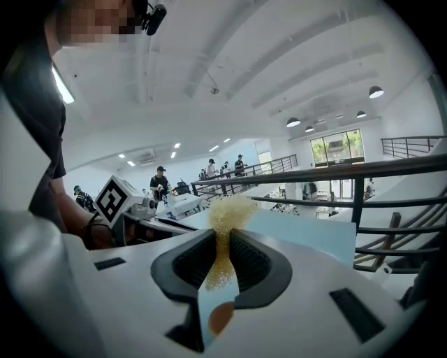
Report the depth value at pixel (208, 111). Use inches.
Approximately 126 in.
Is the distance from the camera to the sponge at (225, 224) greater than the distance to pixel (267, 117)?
No.
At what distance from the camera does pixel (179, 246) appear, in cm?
Approximately 7 cm.
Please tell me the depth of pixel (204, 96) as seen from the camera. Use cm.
Approximately 293 cm.
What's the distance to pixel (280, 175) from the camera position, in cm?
Approximately 76 cm.
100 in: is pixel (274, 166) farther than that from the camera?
Yes.
